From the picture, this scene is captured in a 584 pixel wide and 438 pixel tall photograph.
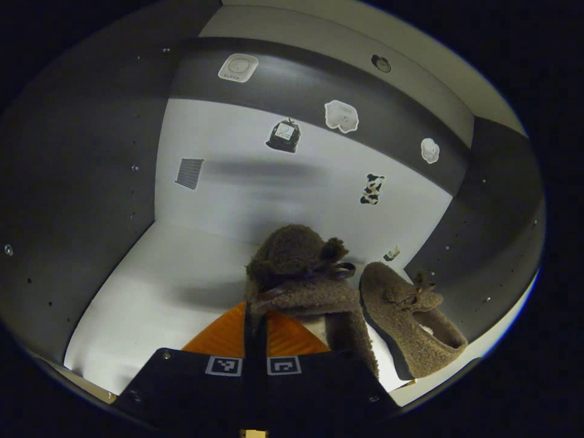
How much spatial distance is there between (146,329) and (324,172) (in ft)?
0.860

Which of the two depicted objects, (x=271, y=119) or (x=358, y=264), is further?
(x=358, y=264)

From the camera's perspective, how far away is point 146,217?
0.200 metres

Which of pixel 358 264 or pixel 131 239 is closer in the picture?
pixel 131 239

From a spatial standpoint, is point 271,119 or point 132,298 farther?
point 271,119

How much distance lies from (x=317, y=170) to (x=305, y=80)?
0.123 m

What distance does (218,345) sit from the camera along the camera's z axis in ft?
0.230

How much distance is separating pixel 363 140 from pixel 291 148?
0.091 meters

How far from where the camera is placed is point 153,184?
19.7 centimetres

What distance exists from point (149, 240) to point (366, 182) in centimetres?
29.4

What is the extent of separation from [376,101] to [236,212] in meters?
0.246

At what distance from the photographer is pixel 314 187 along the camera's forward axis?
24.0 cm

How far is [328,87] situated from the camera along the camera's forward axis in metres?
0.169

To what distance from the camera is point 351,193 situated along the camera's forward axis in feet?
0.826

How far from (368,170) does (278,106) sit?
0.143 metres

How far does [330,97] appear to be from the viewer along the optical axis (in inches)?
6.95

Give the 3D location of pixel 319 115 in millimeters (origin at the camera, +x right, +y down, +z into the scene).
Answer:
(36, -130, 189)

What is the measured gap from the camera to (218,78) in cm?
14.6

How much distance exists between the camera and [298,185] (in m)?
0.235

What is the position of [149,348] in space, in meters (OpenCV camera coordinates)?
(-0.103, 0.117, 0.087)

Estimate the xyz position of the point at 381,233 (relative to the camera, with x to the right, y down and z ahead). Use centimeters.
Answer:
(14.9, 2.6, 29.9)

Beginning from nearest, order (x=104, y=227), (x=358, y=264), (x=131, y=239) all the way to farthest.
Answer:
(x=104, y=227), (x=131, y=239), (x=358, y=264)

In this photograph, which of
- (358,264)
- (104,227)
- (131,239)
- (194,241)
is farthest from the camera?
(358,264)
